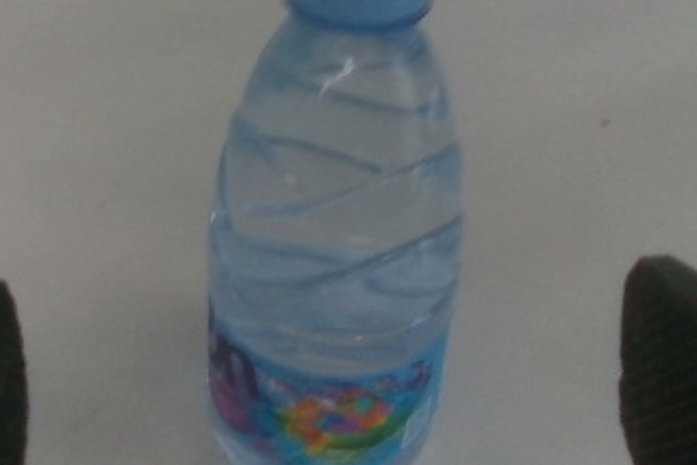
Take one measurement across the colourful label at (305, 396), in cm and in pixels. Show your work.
Physical size ≈ 6.0 cm
Opposite edges: (210, 388), (435, 407)
Size in the image = √((435 - 210)² + (407 - 388)²) = 226 px
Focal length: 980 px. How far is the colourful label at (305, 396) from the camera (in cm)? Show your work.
Depth = focal length × physical size / size in the image = 980 × 6.0 / 226 = 26.0 cm
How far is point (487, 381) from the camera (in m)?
0.313
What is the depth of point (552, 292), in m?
0.352
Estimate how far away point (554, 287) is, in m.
0.354
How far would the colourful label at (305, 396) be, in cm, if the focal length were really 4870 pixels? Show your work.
Depth = focal length × physical size / size in the image = 4870 × 6.0 / 226 = 129.3 cm
